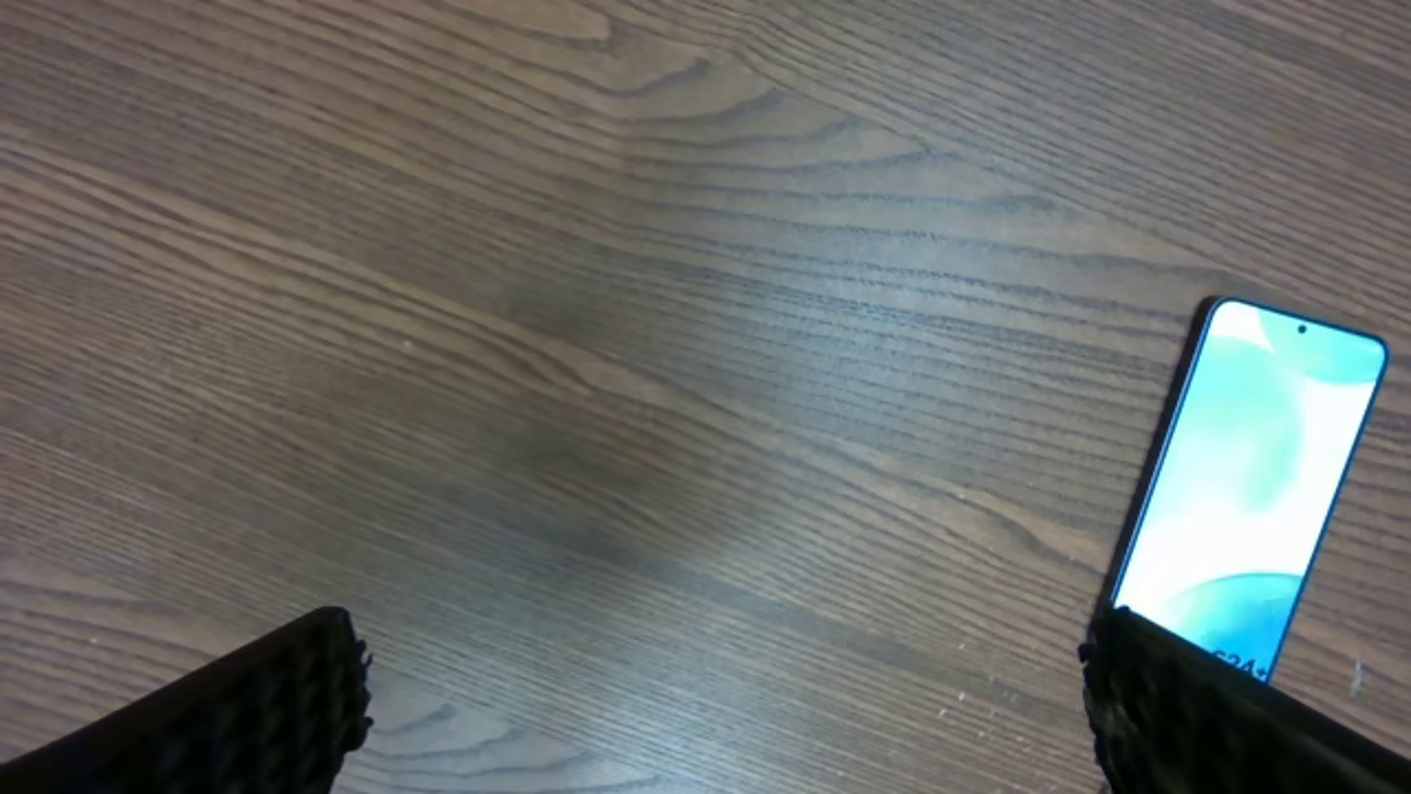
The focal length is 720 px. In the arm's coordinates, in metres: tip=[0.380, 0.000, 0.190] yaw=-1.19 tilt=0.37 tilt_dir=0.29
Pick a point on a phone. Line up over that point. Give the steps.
Phone: pixel (1282, 371)
Where the gripper would land: (688, 439)
Error right in the image: about 0.237 m
Error up in the image: about 0.029 m
Image right, in the arm's axes = (cos(yaw), sin(yaw)) = (cos(-1.19), sin(-1.19)) = (0.372, -0.928)
Image up, in the arm's axes = (-sin(yaw), cos(yaw)) = (0.928, 0.372)
Move = error right * image right + error up * image up = 0.237 * (0.372, -0.928) + 0.029 * (0.928, 0.372) = (0.115, -0.209) m
Goal = tip + move = (0.380, 0.000) + (0.115, -0.209) = (0.495, -0.209) m
Distance to move = sqrt(0.115^2 + (-0.209)^2) = 0.239 m
Lined up already (within 0.02 m)? 0.239 >= 0.02, so no
